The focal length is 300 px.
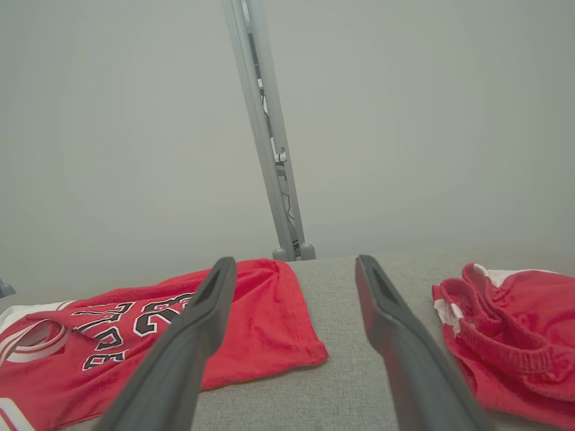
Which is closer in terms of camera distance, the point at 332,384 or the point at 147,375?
the point at 147,375

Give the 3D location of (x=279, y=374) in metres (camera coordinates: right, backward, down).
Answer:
(-0.008, -0.274, 0.146)

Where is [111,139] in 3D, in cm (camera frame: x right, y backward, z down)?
(-43.0, -72.7, -18.7)

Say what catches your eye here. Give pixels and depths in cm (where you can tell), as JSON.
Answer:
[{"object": "garment", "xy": [149, 340]}, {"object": "shorts", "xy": [539, 340], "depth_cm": 19.8}]

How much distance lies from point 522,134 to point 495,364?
1.983ft

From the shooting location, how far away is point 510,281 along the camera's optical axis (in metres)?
0.284

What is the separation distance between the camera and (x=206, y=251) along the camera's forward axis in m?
0.833

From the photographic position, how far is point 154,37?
0.629m

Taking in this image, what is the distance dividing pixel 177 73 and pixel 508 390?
2.441ft

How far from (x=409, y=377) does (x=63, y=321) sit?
41.7 cm

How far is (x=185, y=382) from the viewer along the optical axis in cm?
6.6

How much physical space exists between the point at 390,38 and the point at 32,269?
117.6cm

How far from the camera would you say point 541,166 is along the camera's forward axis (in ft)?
2.084

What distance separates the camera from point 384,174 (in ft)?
2.277

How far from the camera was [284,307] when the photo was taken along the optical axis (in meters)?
0.346

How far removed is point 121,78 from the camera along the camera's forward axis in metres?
0.669

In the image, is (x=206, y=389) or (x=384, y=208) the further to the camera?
(x=384, y=208)
